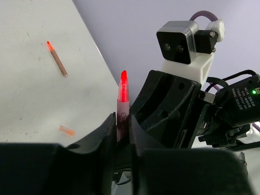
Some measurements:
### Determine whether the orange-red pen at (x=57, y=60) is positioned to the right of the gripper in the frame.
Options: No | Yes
No

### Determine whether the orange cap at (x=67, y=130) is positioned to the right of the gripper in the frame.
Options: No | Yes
No

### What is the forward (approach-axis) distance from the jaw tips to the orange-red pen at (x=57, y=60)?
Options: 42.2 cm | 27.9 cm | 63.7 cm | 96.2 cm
27.9 cm

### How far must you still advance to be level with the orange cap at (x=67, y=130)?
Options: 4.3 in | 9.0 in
4.3 in

